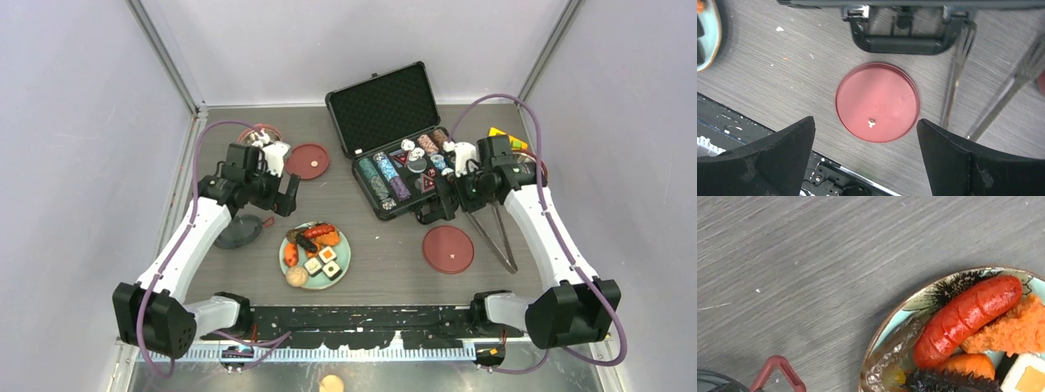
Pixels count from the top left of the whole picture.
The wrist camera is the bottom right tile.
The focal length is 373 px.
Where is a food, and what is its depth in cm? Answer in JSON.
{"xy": [967, 316], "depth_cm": 26.2}
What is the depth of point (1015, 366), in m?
0.28
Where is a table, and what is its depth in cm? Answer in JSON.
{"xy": [748, 269], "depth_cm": 28.3}
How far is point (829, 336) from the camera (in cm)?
29.7
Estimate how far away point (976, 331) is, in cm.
27.4
